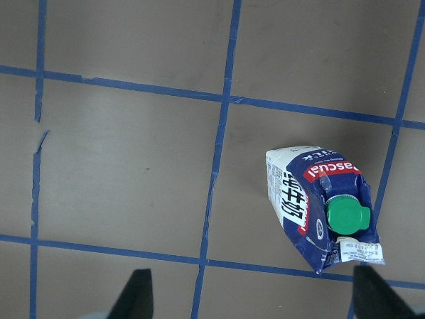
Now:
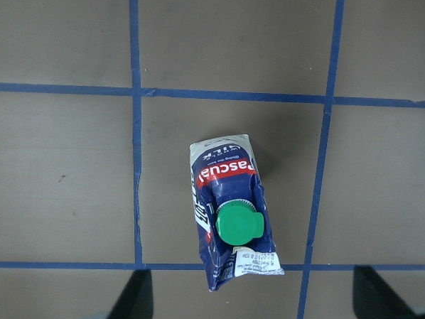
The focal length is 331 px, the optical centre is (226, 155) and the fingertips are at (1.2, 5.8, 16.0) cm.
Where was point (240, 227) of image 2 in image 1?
[349, 218]
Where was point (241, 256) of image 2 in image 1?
[345, 246]
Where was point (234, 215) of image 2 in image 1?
[344, 207]
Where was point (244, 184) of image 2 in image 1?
[350, 182]
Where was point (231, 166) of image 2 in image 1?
[338, 166]
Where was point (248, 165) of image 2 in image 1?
[353, 167]
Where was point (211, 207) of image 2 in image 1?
[323, 198]
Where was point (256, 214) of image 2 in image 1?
[363, 208]
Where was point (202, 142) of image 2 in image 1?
[281, 149]
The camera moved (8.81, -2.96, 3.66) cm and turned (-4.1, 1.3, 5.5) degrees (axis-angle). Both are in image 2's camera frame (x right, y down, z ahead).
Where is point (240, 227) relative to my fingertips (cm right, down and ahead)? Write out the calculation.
Match in image 1: (349, 218)
Lens distortion: small
Without the rotation = (349, 218) rotated by (4.1, -1.3, -5.5) degrees = (344, 182)
Parallax in x = 344 − 240 = 104 px
Pixels from centre = 344 − 226 = 118 px
Depth = (focal length × move right − pixels from centre × move ahead) ÷ parallax = (331 × 8.81 − 118 × 3.66) ÷ 104 = (2916.11 − 431.88) ÷ 104 = 2484.23 ÷ 104 = 23.9 cm
Right of the camera = (x − centre x) × depth ÷ focal length = (240 − 226) × 23.9 ÷ 331 = 1.0 cm
Down from the camera = (y − centre y) × depth ÷ focal length = (227 − 155) × 23.9 ÷ 331 = 5.2 cm
From the fingertips = (right, down, depth) − fingertips = (1.0, 5.2, 23.9) − (1.2, 5.8, 16.0) = (-0.2, -0.6, 7.9) cm
Between the fingers? no
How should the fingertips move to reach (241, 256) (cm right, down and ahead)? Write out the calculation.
Match in image 1: (345, 246)
Lens distortion: small
Without the rotation = (345, 246) rotated by (4.1, -1.3, -5.5) degrees = (342, 209)
Parallax in x = 342 − 241 = 101 px
Pixels from centre = 342 − 226 = 116 px
Depth = (focal length × move right − pixels from centre × move ahead) ÷ parallax = (331 × 8.81 − 116 × 3.66) ÷ 101 = (2916.11 − 424.56) ÷ 101 = 2491.55 ÷ 101 = 24.7 cm
Right of the camera = (x − centre x) × depth ÷ focal length = (241 − 226) × 24.7 ÷ 331 = 1.1 cm
Down from the camera = (y − centre y) × depth ÷ focal length = (256 − 155) × 24.7 ÷ 331 = 7.5 cm
From the fingertips = (right, down, depth) − fingertips = (1.1, 7.5, 24.7) − (1.2, 5.8, 16.0) = (-0.1, 1.7, 8.7) cm
Between the fingers? no
